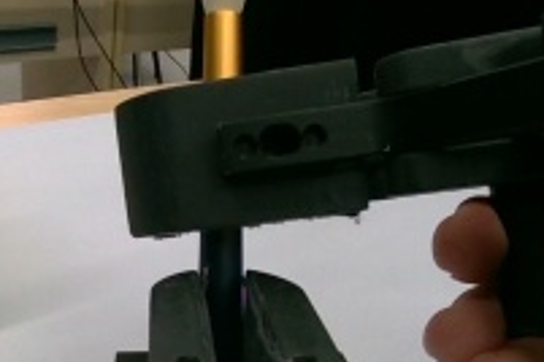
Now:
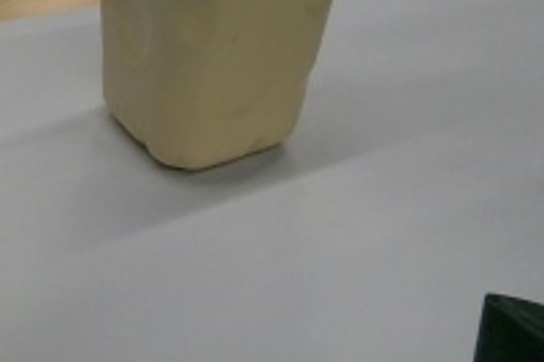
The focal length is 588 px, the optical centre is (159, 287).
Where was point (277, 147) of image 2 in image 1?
out of view
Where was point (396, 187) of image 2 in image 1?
[55, 358]
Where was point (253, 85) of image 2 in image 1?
out of view
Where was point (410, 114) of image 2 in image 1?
[119, 265]
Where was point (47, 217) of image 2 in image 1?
out of view
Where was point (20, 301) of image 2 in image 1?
out of view
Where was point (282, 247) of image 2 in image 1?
out of view
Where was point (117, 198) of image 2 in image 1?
out of view
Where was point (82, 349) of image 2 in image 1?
out of view
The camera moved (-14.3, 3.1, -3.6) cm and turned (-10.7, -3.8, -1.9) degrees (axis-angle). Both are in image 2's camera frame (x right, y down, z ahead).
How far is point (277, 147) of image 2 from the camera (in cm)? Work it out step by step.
In image 1: out of view, so can't triangulate
Depth by eye: about 30.2 cm
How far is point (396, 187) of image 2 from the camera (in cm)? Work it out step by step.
In image 1: (55, 358)
Lens distortion: small
With the camera's turn undone = (55, 358) rotated by (10.7, 3.8, 1.9) degrees = (95, 245)
Parallax in x = 95 - 396 = -301 px
Pixels from centre = 95 - 159 = -64 px
Depth = (focal length * move right - pixels from centre * move ahead) / parallax = (588 * (-14.3) - (-64) * (-3.6)) / (-301) = (-8408.4 - 230.4) / (-301) = -8638.8 / (-301) = 28.7 cm
